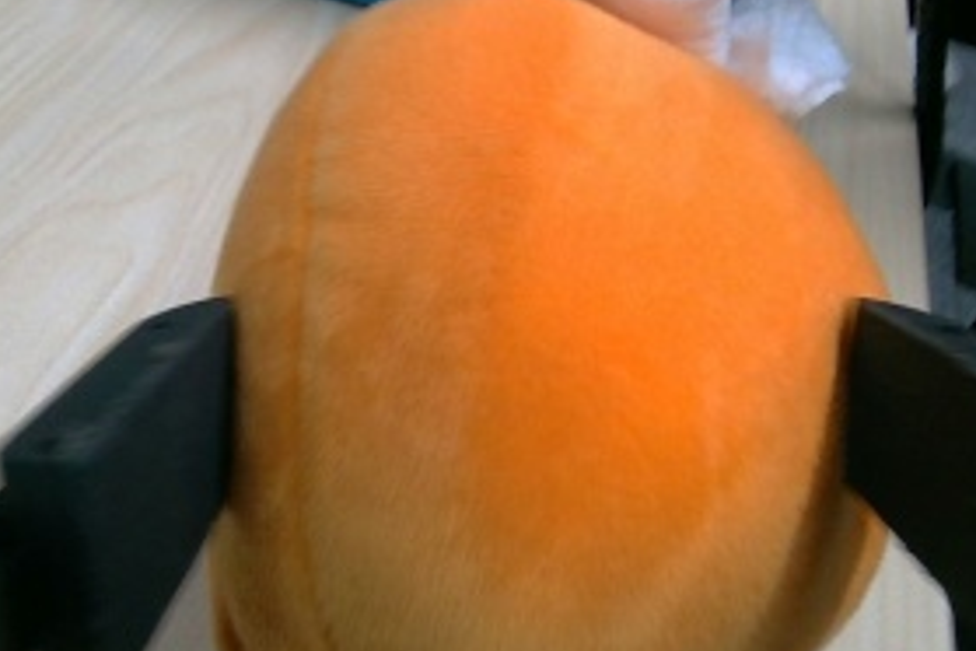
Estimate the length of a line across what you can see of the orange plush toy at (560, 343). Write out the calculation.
Physical size ≈ 7.2 cm
Edges: (243, 343), (841, 343)
Size in pixels = 841 - 243 = 598 px
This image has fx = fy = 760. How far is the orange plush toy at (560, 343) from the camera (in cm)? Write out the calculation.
Distance = focal length × physical size / size in pixels = 760 × 7.2 / 598 = 9.2 cm
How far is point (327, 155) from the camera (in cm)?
8.9
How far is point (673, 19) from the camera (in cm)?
11.6
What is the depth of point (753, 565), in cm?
8.2
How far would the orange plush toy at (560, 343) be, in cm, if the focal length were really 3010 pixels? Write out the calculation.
Distance = focal length × physical size / size in pixels = 3010 × 7.2 / 598 = 36.2 cm
